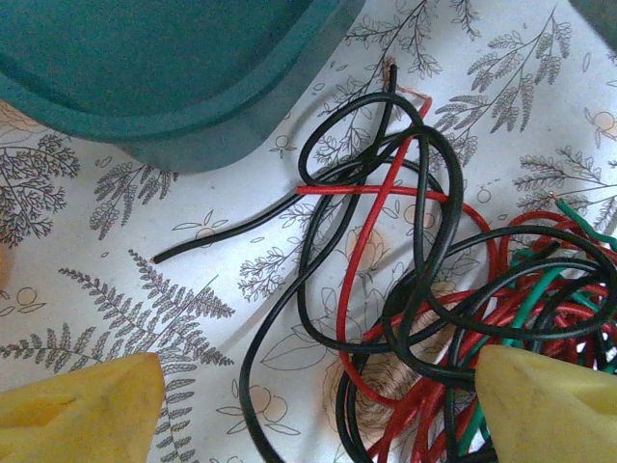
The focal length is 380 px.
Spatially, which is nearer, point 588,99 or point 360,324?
point 360,324

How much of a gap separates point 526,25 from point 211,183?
0.164 meters

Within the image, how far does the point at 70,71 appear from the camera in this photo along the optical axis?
15.9 centimetres

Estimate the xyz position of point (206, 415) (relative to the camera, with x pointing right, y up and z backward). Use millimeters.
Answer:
(-40, -70, -142)

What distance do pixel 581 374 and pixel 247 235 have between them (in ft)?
0.382

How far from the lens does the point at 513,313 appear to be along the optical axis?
0.122 meters

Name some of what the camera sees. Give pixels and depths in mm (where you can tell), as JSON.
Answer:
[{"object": "table", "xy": [125, 280], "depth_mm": 149}, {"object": "cables", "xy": [424, 310]}]

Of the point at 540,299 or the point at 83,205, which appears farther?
the point at 83,205

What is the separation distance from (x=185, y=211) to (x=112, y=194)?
3.2cm

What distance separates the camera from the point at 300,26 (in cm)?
9.8

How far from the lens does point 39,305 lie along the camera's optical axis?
0.146m

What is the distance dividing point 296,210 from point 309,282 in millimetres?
30

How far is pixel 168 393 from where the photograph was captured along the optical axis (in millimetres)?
143

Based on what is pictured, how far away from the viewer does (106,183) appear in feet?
0.511

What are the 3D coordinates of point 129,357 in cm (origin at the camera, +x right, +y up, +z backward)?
(-4.3, -2.9, -8.7)

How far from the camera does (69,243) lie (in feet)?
0.495

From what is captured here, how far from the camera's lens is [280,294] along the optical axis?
5.93 inches
